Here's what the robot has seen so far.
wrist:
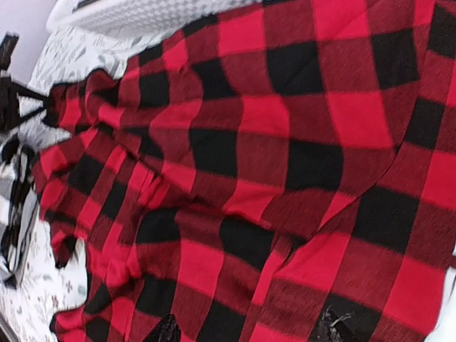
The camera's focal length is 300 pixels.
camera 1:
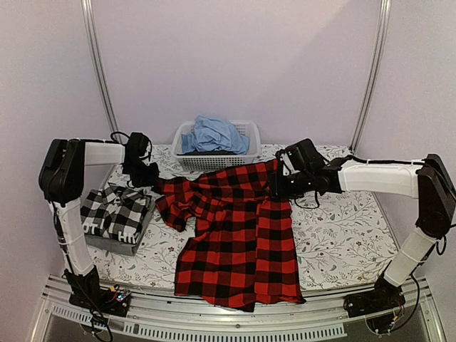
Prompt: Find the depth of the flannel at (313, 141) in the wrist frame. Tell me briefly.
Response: Approximately 8.0 inches.

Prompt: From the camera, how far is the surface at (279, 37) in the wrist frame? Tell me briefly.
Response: 7.6 inches from the camera.

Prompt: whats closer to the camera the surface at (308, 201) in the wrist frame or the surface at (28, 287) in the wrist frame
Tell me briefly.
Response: The surface at (308, 201) in the wrist frame.

